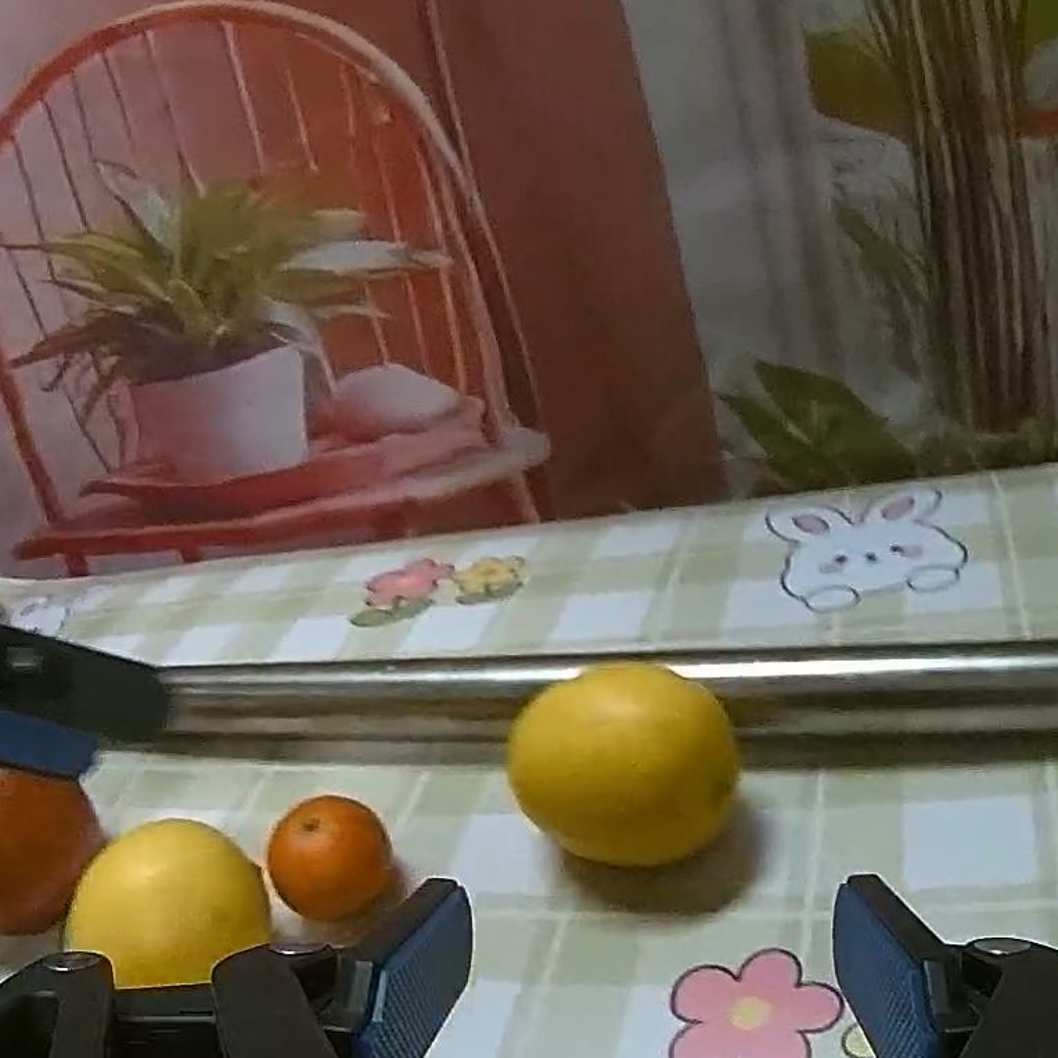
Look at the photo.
- A tray lid slides in from the camera's right side. Which is hidden last: the lemon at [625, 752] or the small orange at [333, 846]?
- the small orange
- Passing an item from the spot of the small orange at [333, 846] to the spot of the lemon, which image direction does it move: left or right?
- right
